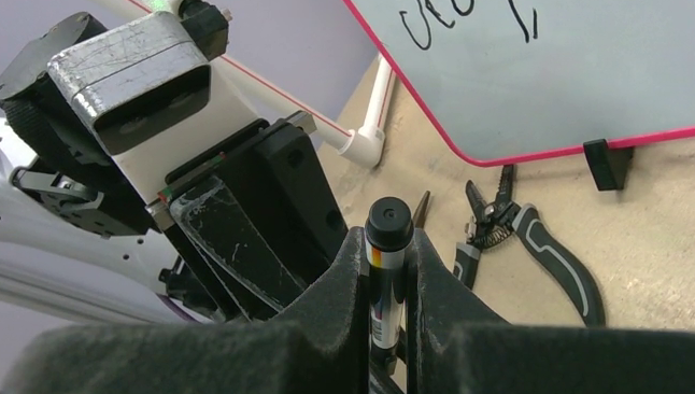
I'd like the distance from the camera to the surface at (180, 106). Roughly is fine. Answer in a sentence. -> The surface at (180, 106) appears at a camera distance of 177mm.
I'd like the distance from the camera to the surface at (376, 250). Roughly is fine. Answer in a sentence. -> The surface at (376, 250) appears at a camera distance of 110mm.
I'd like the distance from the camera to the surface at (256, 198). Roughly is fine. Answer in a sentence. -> The surface at (256, 198) appears at a camera distance of 201mm.
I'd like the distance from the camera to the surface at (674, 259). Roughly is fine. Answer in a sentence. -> The surface at (674, 259) appears at a camera distance of 221mm.
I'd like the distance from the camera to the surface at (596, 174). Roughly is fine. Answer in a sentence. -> The surface at (596, 174) appears at a camera distance of 258mm.
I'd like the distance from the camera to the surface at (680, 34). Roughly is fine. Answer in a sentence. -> The surface at (680, 34) appears at a camera distance of 191mm.
